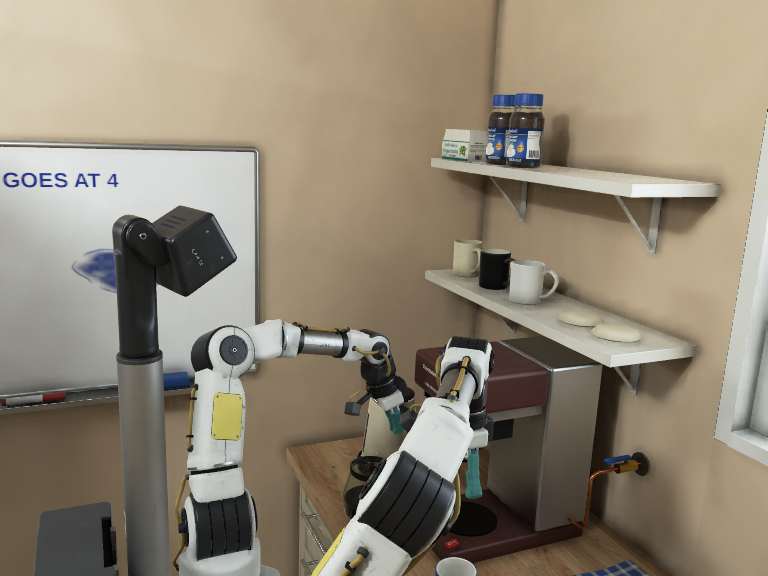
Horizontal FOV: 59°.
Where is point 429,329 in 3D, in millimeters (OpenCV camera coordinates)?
(140, 127, 2095)

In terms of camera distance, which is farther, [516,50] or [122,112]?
[516,50]

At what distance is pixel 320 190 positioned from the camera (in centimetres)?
185.6

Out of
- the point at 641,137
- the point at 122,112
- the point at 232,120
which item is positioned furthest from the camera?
the point at 232,120

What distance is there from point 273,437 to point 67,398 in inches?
22.36

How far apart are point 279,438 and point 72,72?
1.098m

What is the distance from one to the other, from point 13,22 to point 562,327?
136.5 cm

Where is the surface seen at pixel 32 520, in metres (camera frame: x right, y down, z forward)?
(-0.904, 0.598, 1.754)

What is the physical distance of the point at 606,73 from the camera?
5.115 ft

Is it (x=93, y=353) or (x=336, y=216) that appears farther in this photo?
(x=336, y=216)

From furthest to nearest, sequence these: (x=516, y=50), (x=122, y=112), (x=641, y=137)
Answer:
(x=516, y=50), (x=122, y=112), (x=641, y=137)

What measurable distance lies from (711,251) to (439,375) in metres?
0.688

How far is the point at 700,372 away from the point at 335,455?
100.4 cm

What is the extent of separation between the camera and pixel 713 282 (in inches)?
52.07

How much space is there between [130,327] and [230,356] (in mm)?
356

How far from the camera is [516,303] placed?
5.378 feet

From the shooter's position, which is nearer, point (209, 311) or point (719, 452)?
point (719, 452)

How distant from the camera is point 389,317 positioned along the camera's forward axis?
2030mm

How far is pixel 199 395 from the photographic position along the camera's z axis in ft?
3.715

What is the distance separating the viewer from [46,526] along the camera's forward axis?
0.875m

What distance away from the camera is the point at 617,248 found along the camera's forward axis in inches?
61.35

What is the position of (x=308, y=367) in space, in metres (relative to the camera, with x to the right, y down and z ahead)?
(-0.217, 0.229, 1.963)

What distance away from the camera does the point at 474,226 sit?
2074 millimetres
